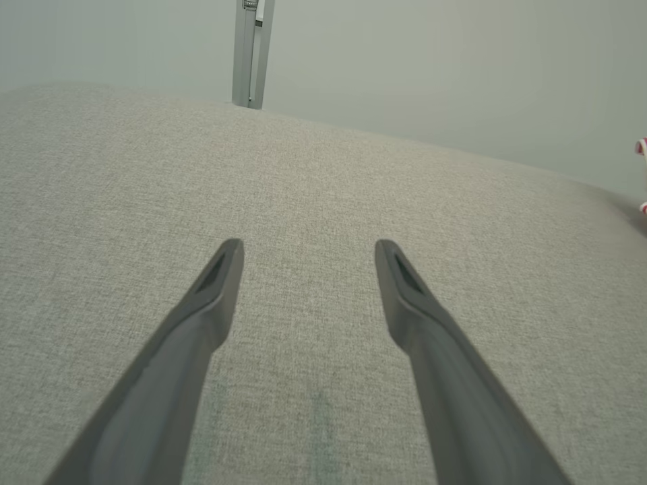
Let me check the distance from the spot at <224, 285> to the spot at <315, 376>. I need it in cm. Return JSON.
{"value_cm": 9.2}

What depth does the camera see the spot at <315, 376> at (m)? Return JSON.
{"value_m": 0.155}

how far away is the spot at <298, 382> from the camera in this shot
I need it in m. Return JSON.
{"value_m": 0.152}

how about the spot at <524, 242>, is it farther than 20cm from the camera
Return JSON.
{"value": true}

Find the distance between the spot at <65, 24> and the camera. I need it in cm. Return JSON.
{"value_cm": 53.3}

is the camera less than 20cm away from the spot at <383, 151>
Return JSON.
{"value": false}

